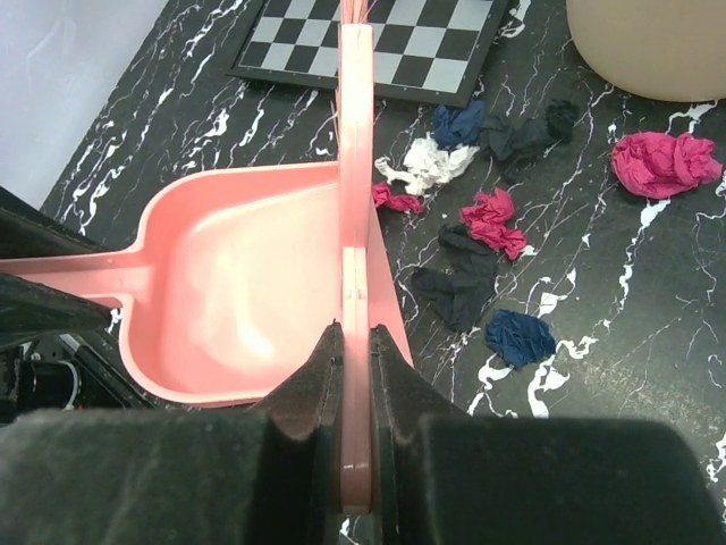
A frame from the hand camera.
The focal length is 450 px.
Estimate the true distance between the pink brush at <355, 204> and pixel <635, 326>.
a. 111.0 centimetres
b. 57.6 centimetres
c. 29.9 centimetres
c.

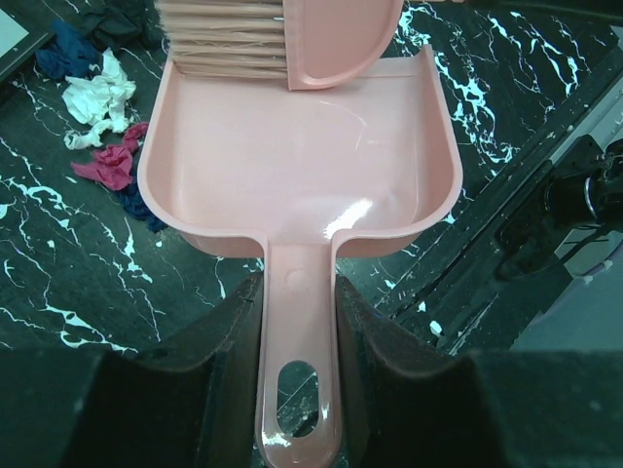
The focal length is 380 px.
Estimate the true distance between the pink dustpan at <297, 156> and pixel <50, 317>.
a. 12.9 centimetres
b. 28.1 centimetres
b.

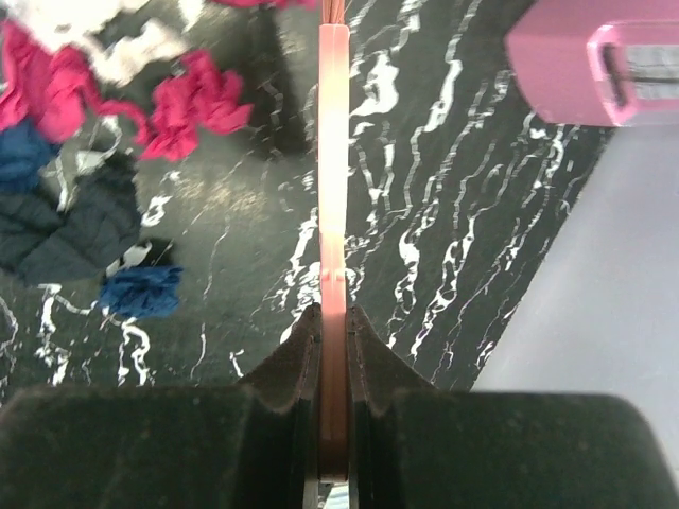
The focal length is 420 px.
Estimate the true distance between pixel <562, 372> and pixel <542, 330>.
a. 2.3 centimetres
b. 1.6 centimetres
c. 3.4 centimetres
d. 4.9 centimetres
d.

